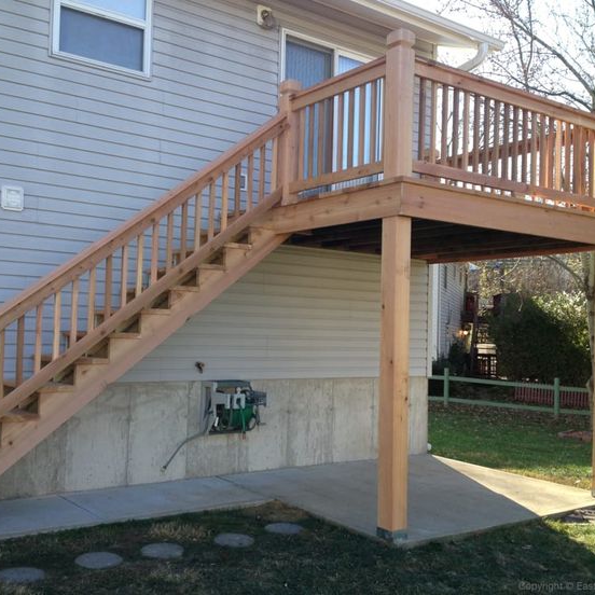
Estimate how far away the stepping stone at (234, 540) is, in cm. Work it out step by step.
Opposite edges: (213, 540), (254, 540)
Physical size ~ 27.8 cm
Size in the image = 254 - 213 = 41 px
Focal length ~ 700 px
Depth = focal length * physical size / size in the image = 700 * 27.8 / 41 = 474.6 cm
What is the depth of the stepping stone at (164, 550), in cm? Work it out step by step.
Opposite edges: (140, 551), (183, 551)
Physical size ~ 27.5 cm
Size in the image = 183 - 140 = 43 px
Depth = focal length * physical size / size in the image = 700 * 27.5 / 43 = 447.7 cm
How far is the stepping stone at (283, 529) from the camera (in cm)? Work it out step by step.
Opposite edges: (264, 527), (302, 529)
Physical size ~ 28.0 cm
Size in the image = sqrt((302 - 264)**2 + (529 - 527)**2) = 38 px
Depth = focal length * physical size / size in the image = 700 * 28.0 / 38 = 515.8 cm
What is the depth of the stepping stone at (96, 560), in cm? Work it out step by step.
Opposite edges: (75, 560), (122, 560)
Physical size ~ 29.2 cm
Size in the image = 122 - 75 = 47 px
Depth = focal length * physical size / size in the image = 700 * 29.2 / 47 = 434.9 cm
